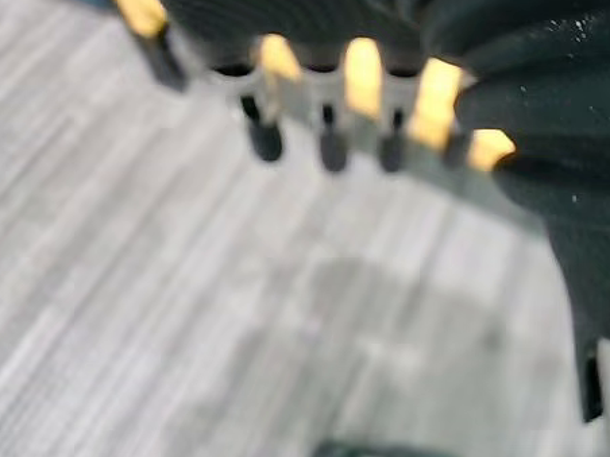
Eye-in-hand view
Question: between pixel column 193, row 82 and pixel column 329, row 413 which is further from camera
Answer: pixel column 193, row 82

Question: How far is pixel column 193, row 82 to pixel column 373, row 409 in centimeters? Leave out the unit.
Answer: 53.9

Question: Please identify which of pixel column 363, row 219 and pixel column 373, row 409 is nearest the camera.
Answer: pixel column 373, row 409

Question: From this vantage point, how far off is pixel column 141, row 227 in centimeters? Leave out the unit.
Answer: 57.5

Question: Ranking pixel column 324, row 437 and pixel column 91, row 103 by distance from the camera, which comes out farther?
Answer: pixel column 91, row 103

